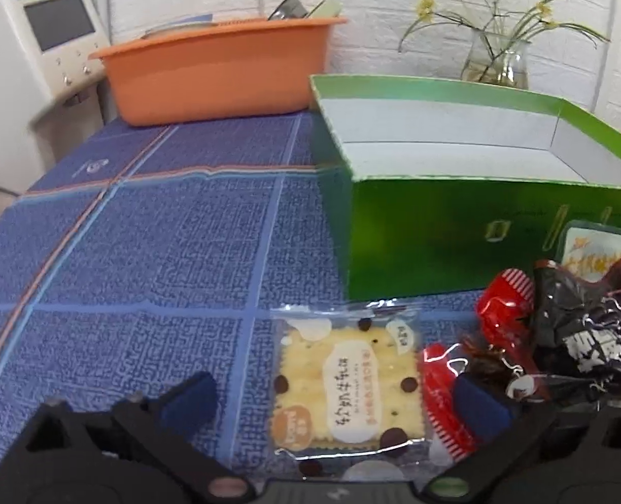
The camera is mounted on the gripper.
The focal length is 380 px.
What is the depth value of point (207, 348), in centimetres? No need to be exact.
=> 17 centimetres
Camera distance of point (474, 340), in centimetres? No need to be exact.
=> 16 centimetres
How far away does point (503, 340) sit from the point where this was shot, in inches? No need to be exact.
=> 6 inches
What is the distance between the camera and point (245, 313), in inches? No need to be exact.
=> 7 inches
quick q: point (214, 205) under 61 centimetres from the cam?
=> Yes
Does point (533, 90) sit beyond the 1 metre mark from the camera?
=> No
